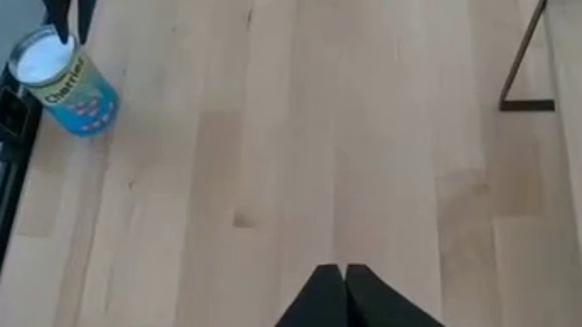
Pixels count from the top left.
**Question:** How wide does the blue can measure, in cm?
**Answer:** 6.5 centimetres

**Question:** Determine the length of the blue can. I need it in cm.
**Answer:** 11.7 centimetres

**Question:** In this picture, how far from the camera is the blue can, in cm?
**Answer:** 50.2 centimetres

